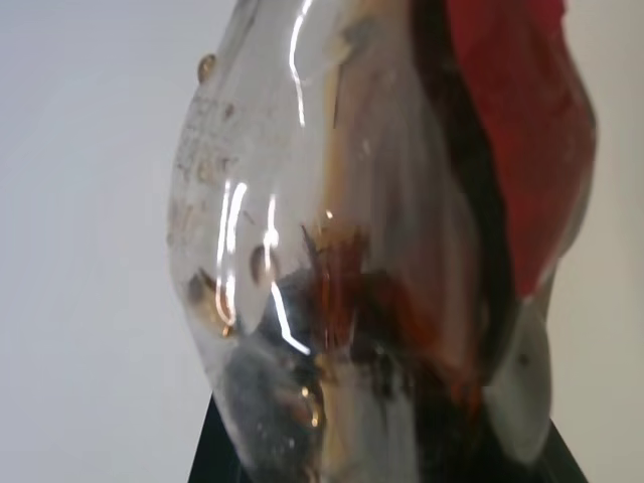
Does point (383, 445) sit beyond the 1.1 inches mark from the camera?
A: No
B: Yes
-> B
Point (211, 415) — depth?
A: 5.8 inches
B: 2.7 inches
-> B
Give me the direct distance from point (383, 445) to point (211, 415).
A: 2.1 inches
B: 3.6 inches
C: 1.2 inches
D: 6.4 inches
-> C
